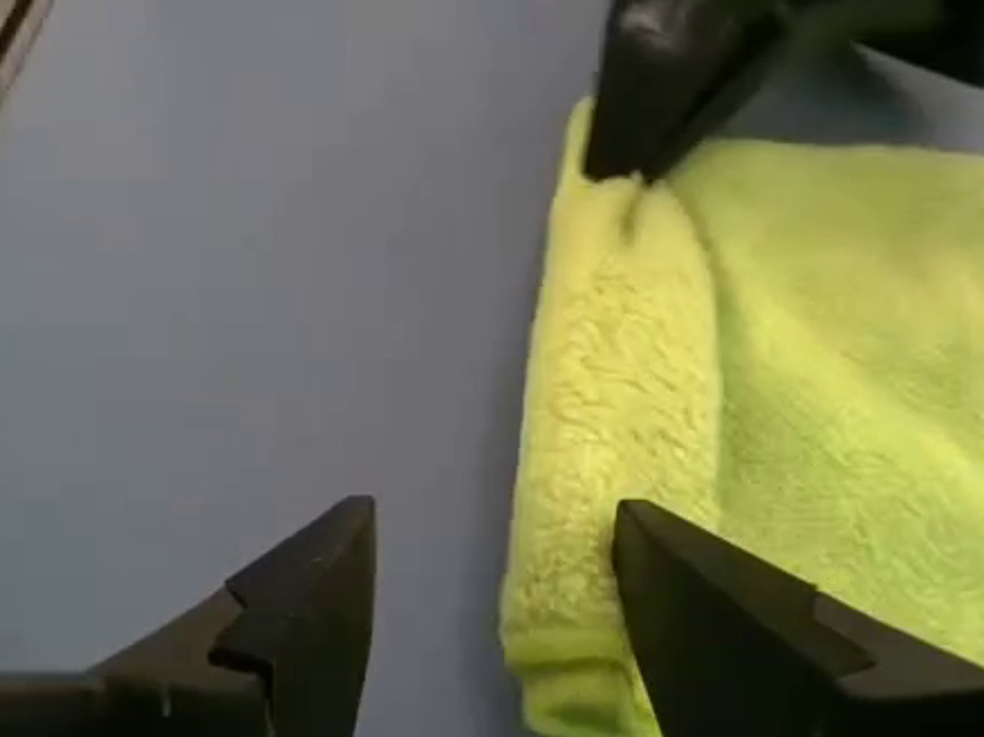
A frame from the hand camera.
Operator: Is the towel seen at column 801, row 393 beyond where the jaws end up after a 0.97 in advance along their pointing direction? Reply YES or NO.
Robot: YES
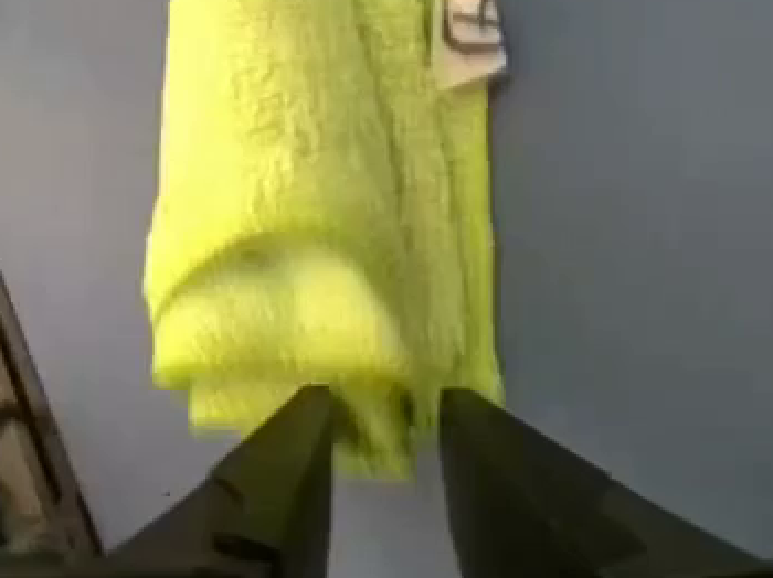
Operator: Is the white tag seen at column 471, row 54 beyond where the jaws end up after a 1 in advance along their pointing direction? Reply YES or NO.
Robot: YES
